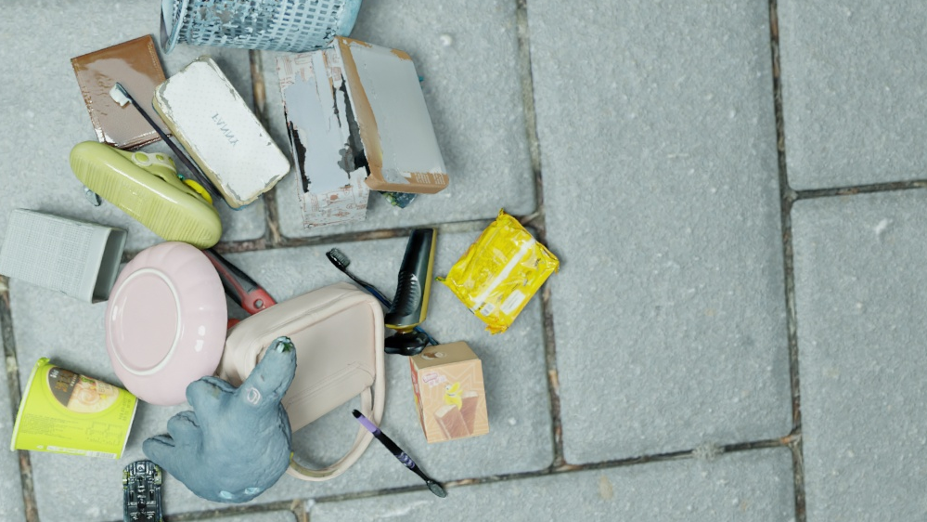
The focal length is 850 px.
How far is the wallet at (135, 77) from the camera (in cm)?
101.4
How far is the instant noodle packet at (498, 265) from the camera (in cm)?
107.0
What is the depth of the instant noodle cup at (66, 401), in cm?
100.3
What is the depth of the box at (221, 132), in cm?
100.3
